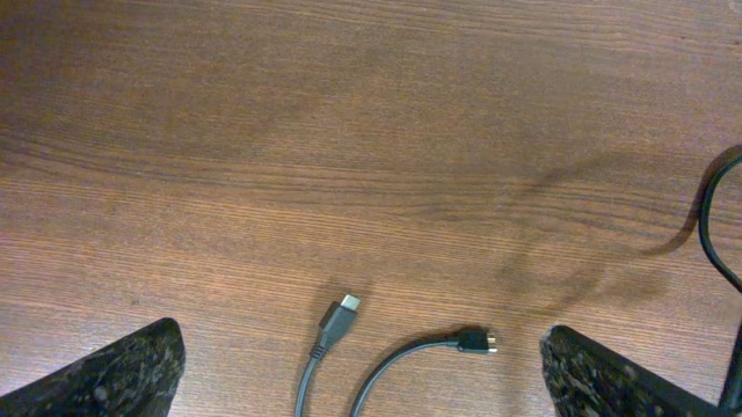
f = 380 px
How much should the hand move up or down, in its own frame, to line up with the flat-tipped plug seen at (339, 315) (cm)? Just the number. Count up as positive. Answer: -11.0
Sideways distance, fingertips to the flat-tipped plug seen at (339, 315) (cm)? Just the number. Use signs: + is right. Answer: -2.2
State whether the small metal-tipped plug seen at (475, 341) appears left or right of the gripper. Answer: right
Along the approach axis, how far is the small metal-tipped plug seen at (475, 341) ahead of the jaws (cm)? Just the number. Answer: 12.9
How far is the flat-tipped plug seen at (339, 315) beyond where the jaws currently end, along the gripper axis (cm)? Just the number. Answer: 13.2
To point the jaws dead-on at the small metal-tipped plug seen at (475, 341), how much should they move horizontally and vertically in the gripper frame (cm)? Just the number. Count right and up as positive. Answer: [7.5, -13.0]
